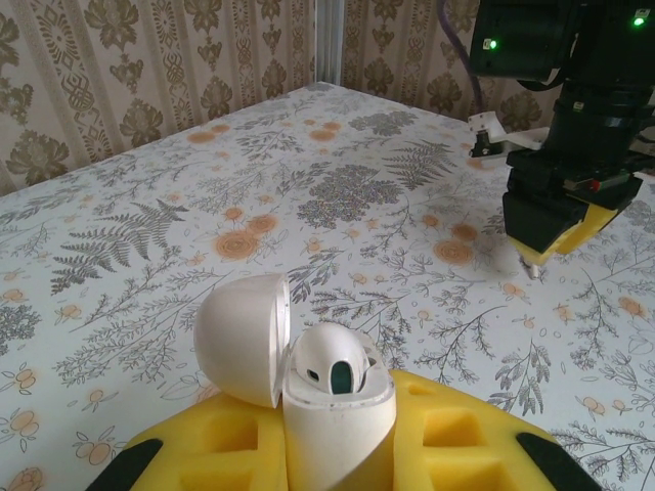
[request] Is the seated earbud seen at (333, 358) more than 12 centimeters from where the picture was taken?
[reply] No
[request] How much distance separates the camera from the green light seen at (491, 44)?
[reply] Looking through the camera, the green light seen at (491, 44) is about 28.6 centimeters away.
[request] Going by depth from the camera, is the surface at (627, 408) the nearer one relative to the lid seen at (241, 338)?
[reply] No
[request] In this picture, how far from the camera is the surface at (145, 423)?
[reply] Measured from the camera, the surface at (145, 423) is 25.8 centimeters away.
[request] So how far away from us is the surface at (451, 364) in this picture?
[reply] From the viewpoint of this photo, the surface at (451, 364) is 30.3 centimeters away.
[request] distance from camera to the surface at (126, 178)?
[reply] From the viewpoint of this photo, the surface at (126, 178) is 49.7 centimeters away.
